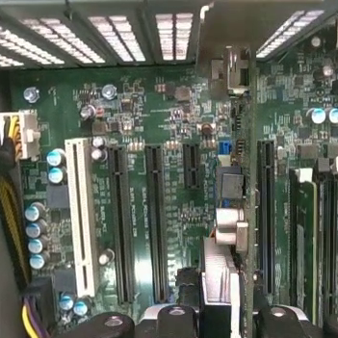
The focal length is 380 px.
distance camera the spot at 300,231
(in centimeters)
20.2 cm

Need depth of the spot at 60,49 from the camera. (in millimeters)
162 mm

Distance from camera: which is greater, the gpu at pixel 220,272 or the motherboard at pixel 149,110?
the motherboard

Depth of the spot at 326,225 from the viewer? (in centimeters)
21.3 cm

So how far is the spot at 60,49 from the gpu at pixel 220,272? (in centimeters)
11.1 cm

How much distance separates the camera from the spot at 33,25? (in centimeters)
12.3 cm

